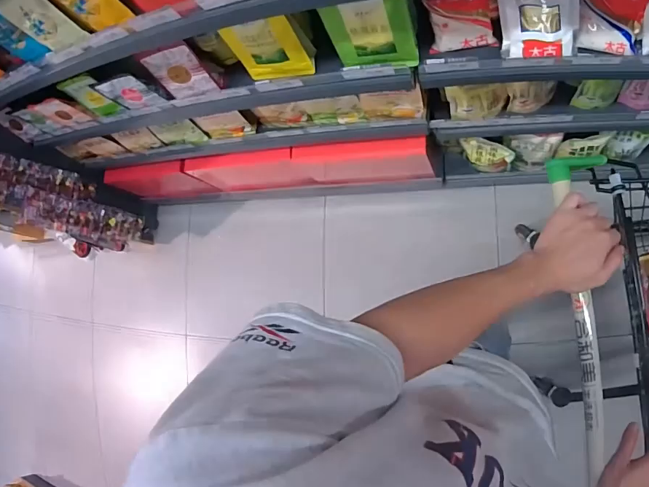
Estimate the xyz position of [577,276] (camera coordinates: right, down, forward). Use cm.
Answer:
(28.7, 4.2, 45.6)

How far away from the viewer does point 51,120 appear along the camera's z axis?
104.6 cm

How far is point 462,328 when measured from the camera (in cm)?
41.9

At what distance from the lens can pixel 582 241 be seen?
1.504 ft

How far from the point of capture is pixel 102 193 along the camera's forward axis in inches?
59.46

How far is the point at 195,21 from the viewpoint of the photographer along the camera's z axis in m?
0.653

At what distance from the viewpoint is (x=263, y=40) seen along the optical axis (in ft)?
2.528

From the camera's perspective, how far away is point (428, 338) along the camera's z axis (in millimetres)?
408

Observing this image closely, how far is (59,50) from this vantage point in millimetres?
694

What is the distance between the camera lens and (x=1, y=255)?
2242mm

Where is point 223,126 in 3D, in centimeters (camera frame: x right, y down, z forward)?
(-27.5, -30.5, 114.7)

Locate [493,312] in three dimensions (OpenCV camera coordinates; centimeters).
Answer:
(17.1, 7.2, 43.3)

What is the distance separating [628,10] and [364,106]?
0.636 meters
